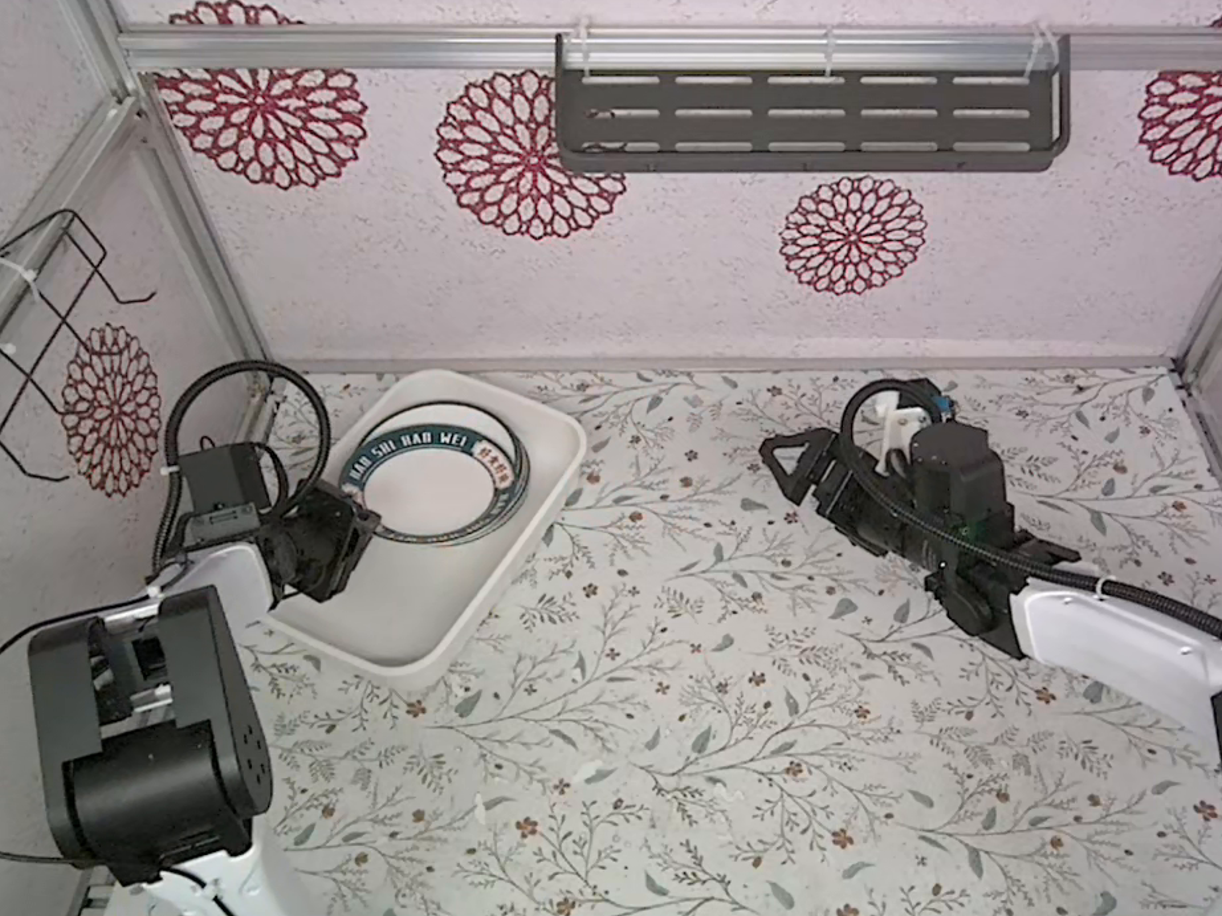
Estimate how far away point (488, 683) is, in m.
0.973
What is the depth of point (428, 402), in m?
1.130
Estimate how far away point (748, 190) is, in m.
1.108
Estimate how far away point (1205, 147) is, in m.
1.072
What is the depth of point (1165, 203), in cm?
112.4
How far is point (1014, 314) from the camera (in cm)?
124.6
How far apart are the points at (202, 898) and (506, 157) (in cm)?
78.0
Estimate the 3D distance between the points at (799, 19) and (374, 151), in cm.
46.6
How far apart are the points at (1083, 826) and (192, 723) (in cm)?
73.8
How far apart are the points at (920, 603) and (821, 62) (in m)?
0.550
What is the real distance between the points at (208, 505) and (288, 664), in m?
0.260
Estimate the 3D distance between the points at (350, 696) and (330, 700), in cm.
1.9
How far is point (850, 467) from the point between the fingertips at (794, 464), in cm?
11.1
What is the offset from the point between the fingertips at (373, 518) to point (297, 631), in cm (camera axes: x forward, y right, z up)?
-7.5, -4.7, -10.1
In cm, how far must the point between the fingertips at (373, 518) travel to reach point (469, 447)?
14.1
